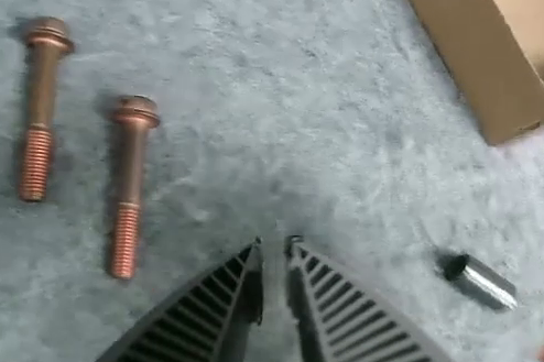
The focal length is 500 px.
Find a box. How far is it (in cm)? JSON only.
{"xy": [529, 6], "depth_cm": 36.4}
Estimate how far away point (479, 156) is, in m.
0.302
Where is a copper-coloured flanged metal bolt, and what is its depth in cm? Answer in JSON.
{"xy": [49, 42], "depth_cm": 20.5}
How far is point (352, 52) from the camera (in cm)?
28.5
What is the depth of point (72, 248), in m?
0.197
